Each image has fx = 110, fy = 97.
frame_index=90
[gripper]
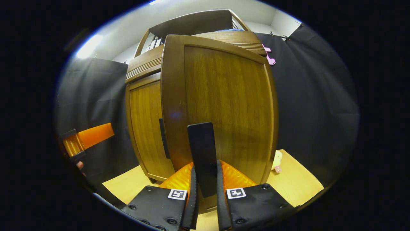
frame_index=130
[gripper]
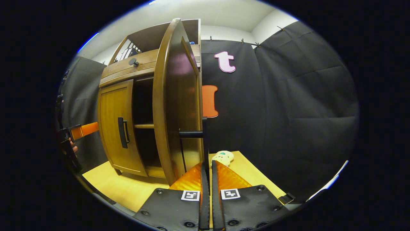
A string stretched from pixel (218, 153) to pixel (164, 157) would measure 63.7 centimetres.
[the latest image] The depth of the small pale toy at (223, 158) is 60.1 centimetres.
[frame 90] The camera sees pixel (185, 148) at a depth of 13.4 centimetres.
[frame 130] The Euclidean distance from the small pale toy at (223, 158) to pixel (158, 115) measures 60.1 centimetres.
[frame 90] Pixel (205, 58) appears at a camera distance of 14.5 centimetres.
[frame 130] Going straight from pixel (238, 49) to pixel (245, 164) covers 123.7 centimetres.
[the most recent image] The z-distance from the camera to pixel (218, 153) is 68.2 centimetres.
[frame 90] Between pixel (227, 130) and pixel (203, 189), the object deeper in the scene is pixel (227, 130).
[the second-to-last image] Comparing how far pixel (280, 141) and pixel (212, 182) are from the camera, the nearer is pixel (212, 182).
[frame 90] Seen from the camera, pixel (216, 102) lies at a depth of 15.4 centimetres.
